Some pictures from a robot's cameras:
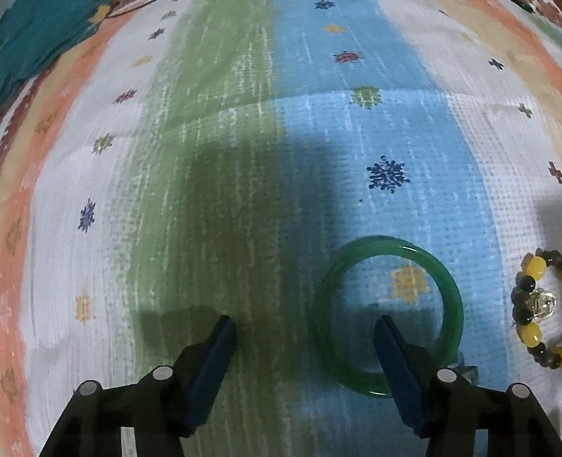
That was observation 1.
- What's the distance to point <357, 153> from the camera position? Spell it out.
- one hundred forty-four millimetres
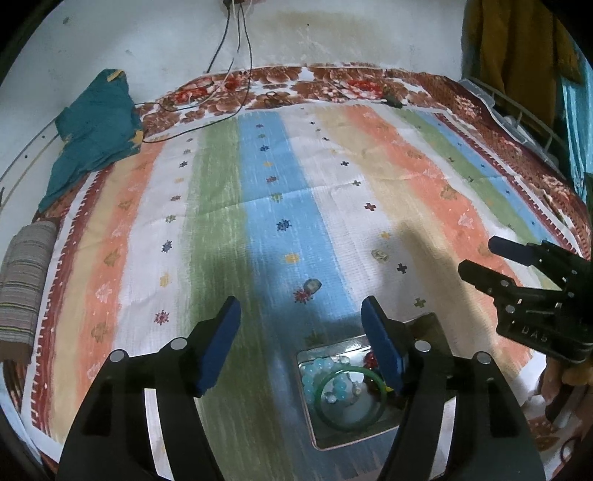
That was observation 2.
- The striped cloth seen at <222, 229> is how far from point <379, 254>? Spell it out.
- two hundred thirty-three millimetres
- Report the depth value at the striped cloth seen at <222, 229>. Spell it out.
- three hundred thirty-five millimetres
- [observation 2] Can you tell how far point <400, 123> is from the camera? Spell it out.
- five hundred seventy-one millimetres
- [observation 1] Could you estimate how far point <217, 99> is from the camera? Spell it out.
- one hundred seventy-two millimetres
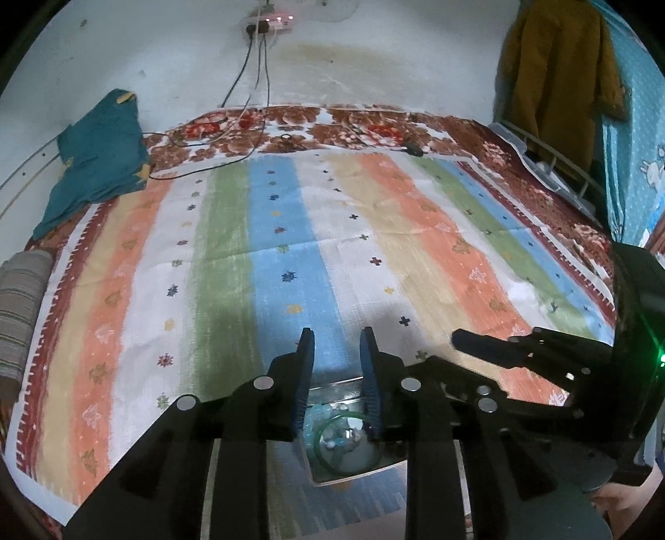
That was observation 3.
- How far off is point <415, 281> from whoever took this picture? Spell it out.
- three hundred ninety-seven millimetres
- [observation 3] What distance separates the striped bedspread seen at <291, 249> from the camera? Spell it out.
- four hundred twenty-one millimetres
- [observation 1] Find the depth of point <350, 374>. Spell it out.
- one hundred four millimetres
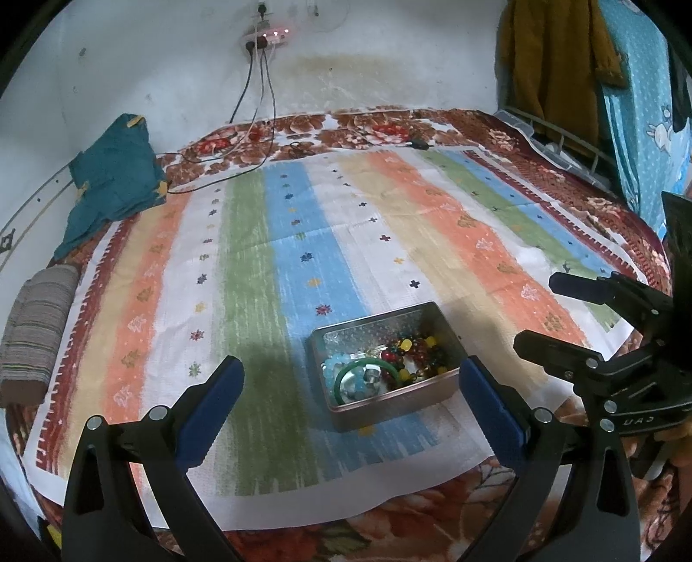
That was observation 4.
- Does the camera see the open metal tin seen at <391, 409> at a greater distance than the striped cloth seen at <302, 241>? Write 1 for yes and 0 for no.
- 0
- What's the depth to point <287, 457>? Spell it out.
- two hundred twenty millimetres
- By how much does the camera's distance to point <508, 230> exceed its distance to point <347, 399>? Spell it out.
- two hundred thirty-six millimetres
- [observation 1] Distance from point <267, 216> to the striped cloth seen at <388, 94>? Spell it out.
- one hundred sixteen millimetres
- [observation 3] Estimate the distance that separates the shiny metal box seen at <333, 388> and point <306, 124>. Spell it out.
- eight hundred eighty millimetres
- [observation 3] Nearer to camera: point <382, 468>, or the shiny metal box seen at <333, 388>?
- point <382, 468>
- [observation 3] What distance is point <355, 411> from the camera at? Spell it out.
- two hundred fifty-two millimetres
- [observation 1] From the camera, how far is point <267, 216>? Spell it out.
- one hundred thirty-six millimetres
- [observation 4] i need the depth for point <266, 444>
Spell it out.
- two hundred twenty-nine millimetres
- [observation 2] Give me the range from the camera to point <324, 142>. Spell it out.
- four hundred eighty millimetres
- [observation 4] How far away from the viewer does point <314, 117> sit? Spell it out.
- nine hundred eighteen millimetres
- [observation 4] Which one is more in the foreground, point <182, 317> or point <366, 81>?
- point <182, 317>
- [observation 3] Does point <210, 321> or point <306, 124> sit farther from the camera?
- point <306, 124>
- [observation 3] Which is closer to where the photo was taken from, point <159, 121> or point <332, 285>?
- point <332, 285>
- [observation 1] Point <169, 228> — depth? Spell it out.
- one hundred thirty-eight millimetres
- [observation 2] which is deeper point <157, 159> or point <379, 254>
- point <157, 159>
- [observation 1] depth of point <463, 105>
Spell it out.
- one hundred forty-eight millimetres
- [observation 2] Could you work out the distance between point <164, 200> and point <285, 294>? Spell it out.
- three hundred one millimetres
